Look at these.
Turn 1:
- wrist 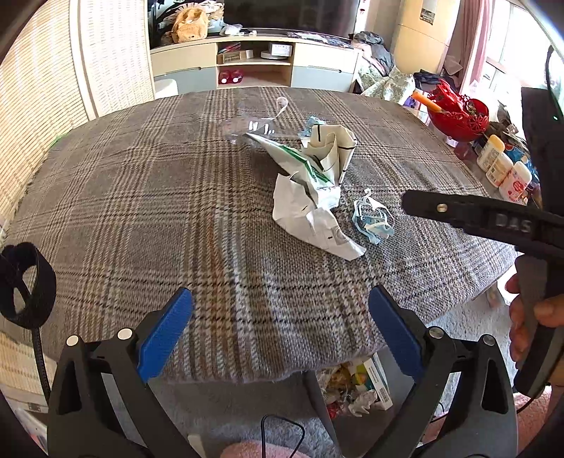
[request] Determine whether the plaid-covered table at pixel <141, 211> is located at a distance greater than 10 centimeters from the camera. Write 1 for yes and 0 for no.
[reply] 1
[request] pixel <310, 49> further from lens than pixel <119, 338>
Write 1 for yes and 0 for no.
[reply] 1
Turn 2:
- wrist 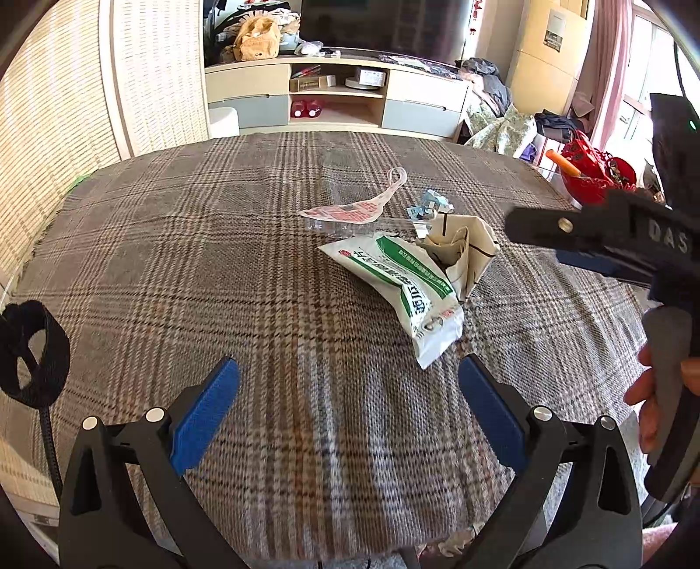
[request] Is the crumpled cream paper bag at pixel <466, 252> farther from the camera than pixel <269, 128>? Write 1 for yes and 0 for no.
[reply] 0
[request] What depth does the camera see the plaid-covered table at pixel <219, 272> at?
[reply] 21.0 centimeters
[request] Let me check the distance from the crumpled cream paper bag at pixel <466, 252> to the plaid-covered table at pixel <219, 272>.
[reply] 19.9 centimeters
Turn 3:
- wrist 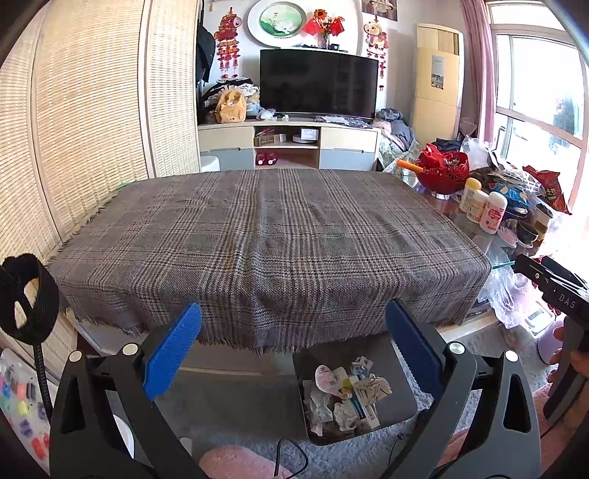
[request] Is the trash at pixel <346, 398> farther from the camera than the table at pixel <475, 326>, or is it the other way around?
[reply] The table
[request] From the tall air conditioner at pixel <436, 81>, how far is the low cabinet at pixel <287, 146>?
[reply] 151.5 centimeters
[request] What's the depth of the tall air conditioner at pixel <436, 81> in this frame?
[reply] 135.8 centimeters
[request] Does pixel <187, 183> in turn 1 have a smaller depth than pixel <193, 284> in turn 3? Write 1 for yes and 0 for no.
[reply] 1
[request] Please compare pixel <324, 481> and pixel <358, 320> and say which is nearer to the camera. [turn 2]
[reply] Pixel <324, 481>
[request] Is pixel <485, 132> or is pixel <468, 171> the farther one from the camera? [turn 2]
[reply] Pixel <485, 132>
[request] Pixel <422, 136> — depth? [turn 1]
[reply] 38.7 centimeters
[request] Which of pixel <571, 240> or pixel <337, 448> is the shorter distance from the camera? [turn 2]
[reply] Pixel <571, 240>
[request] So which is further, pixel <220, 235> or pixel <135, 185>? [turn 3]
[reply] Pixel <135, 185>
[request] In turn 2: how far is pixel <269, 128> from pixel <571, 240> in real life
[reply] 152.1 centimeters
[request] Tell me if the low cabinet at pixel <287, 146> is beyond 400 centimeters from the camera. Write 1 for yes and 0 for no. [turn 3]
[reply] 0
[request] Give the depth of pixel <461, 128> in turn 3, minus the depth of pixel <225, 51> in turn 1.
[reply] 46.2 centimeters
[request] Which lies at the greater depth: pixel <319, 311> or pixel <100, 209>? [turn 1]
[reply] Pixel <100, 209>
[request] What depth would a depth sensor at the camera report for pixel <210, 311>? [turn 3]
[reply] 30.4 centimeters
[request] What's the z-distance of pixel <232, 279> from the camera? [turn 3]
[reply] 30.7 centimeters
